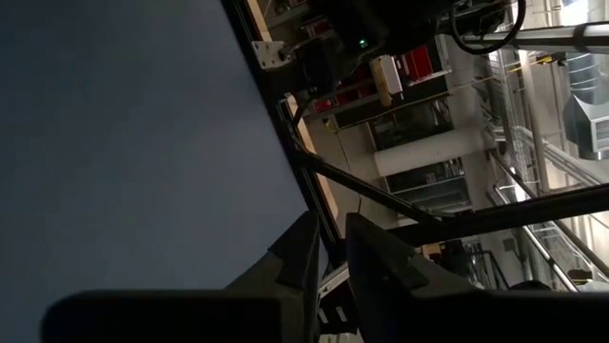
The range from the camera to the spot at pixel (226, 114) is 17.0 in.
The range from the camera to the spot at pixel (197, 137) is 14.1 in.
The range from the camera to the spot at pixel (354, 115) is 141.7 in.
